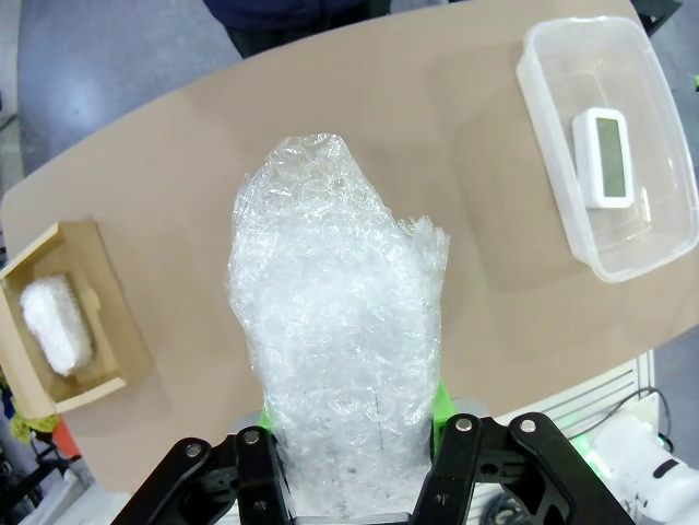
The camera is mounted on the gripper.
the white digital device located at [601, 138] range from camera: 17 inches
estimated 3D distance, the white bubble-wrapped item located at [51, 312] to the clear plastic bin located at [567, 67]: 33 inches
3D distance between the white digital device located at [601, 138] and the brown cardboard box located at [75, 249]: 28 inches
